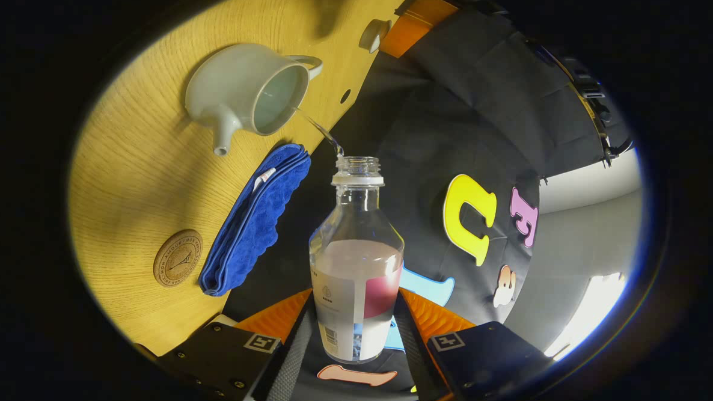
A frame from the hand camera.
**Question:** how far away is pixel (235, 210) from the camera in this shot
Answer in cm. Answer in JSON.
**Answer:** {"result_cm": 25.1}

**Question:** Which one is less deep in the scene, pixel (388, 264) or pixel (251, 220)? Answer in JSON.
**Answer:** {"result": "pixel (388, 264)"}

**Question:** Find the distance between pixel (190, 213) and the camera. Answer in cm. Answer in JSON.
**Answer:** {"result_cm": 14.8}

